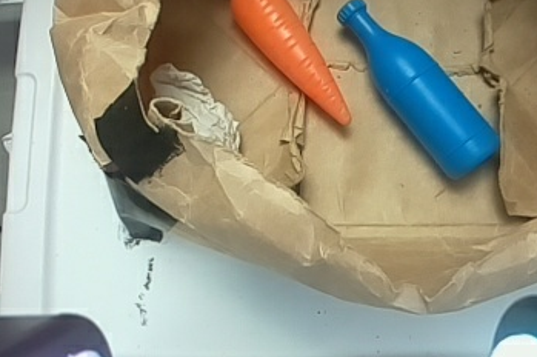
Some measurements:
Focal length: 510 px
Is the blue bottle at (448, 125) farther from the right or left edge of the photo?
left
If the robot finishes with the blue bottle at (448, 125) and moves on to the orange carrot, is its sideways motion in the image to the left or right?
left
